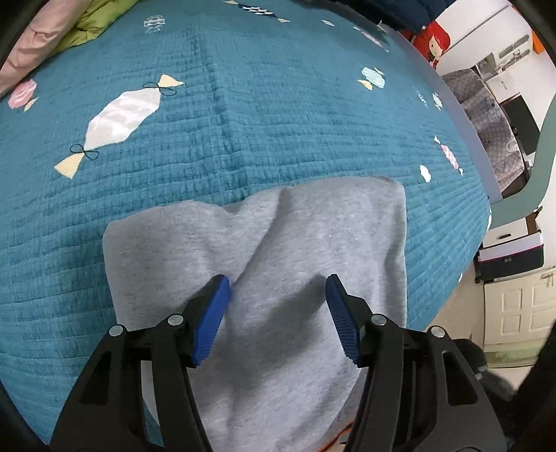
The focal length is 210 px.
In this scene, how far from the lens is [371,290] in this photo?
0.148m

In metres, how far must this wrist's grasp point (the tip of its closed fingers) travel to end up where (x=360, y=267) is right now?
0.062

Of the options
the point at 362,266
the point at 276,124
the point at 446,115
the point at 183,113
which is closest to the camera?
the point at 362,266

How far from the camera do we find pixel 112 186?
136 mm

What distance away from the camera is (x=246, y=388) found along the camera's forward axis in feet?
0.330

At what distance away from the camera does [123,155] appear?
0.476 feet

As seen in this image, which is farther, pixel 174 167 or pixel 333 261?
pixel 174 167

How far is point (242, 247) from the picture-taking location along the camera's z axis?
126 mm

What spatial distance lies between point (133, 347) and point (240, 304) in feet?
0.224

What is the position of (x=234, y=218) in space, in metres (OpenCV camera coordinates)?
(-0.026, -0.003, 0.127)

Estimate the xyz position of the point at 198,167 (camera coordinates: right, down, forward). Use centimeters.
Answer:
(-6.8, -4.9, 17.0)

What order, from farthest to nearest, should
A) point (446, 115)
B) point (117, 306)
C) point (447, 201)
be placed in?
1. point (446, 115)
2. point (447, 201)
3. point (117, 306)

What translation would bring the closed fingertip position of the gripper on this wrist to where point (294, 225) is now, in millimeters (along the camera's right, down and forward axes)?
(10, -34, 1)

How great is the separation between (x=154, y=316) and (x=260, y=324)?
2.45 inches

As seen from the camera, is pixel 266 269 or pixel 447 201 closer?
pixel 266 269

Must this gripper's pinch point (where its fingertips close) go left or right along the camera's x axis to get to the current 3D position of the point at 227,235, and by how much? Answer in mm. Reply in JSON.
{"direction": "left", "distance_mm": 29}

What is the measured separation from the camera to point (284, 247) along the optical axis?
12.7cm

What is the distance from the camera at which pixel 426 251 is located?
26.5 centimetres

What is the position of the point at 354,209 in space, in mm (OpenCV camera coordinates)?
(55, -11, 148)

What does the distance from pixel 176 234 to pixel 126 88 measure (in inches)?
7.92

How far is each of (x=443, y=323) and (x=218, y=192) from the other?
1.319ft

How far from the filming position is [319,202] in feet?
0.459

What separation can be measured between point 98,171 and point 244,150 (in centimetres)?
14.0

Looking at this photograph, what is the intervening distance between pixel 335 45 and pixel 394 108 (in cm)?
21.1

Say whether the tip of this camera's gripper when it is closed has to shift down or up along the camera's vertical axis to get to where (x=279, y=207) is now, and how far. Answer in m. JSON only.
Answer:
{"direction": "up", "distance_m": 0.046}

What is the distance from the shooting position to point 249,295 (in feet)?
0.388

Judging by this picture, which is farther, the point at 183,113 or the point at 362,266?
the point at 183,113
